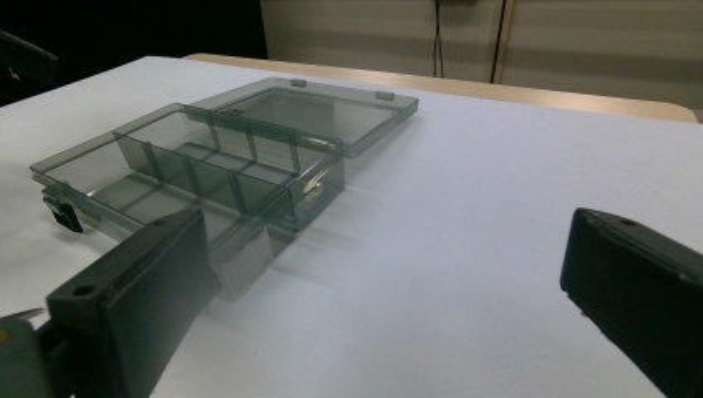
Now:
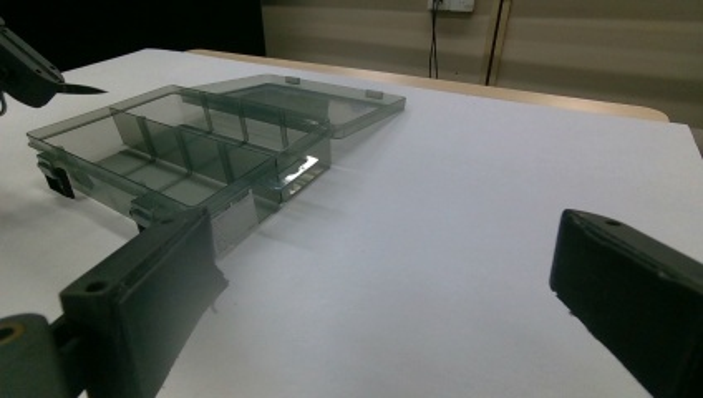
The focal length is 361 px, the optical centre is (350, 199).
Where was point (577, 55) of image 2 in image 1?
[587, 39]
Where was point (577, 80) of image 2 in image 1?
[587, 64]
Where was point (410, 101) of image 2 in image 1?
[422, 106]
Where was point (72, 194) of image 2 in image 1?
[80, 229]
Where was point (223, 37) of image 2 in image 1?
[222, 36]
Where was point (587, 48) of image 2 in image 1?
[597, 31]
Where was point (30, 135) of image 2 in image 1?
[33, 168]
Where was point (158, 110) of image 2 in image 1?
[162, 130]
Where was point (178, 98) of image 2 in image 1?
[182, 116]
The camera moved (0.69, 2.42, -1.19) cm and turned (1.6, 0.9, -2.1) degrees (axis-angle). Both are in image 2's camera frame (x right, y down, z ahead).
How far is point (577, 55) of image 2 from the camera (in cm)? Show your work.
Match in image 1: (587, 39)
Lens distortion: small
Without the rotation = (587, 39) rotated by (-1.6, -0.9, 2.1) degrees = (582, 61)
Parallax in y = 61 - 55 = 6 px, too small to triangulate
Estimated depth ~ 130.0 cm
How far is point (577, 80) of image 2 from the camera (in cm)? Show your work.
Match in image 1: (587, 64)
Lens distortion: small
Without the rotation = (587, 64) rotated by (-1.6, -0.9, 2.1) degrees = (581, 85)
Parallax in y = 85 - 80 = 5 px, too small to triangulate
Estimated depth ~ 134.4 cm
